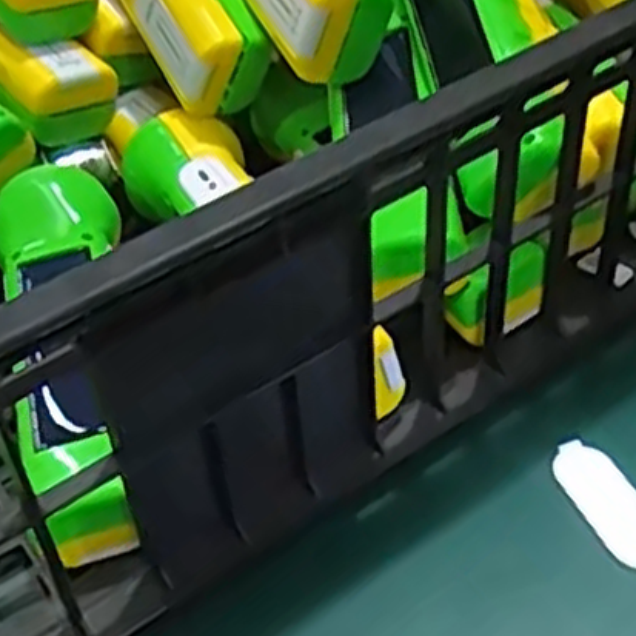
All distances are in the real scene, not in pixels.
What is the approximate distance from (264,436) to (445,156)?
100mm

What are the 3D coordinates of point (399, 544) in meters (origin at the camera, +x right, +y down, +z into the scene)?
(0.026, 0.073, 0.342)

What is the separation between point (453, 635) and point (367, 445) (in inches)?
2.69

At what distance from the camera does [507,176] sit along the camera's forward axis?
0.324m

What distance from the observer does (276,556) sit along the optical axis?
13.14 inches

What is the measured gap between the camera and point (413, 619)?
321mm

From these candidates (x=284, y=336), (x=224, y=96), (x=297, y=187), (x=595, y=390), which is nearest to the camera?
(x=297, y=187)

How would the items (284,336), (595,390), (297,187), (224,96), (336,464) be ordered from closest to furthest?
(297,187)
(284,336)
(336,464)
(595,390)
(224,96)

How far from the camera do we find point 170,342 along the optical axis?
277 mm

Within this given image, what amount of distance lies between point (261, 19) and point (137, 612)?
231 mm

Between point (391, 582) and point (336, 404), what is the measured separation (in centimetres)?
5.8

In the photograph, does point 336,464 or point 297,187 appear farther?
point 336,464

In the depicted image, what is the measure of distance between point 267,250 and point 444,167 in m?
0.063

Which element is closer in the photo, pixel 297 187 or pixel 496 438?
pixel 297 187

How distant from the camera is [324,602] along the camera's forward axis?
1.073 ft

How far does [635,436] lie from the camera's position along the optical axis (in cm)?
36.9

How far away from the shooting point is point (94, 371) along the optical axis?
0.267 metres

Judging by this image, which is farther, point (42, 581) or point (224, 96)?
point (224, 96)

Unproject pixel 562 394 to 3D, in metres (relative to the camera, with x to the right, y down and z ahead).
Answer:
(0.088, 0.028, 0.383)

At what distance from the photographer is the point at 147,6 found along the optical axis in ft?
1.425

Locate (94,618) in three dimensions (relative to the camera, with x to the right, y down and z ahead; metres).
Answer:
(-0.068, 0.091, 0.315)

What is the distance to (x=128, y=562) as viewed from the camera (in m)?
0.331

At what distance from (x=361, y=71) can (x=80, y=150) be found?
0.431ft
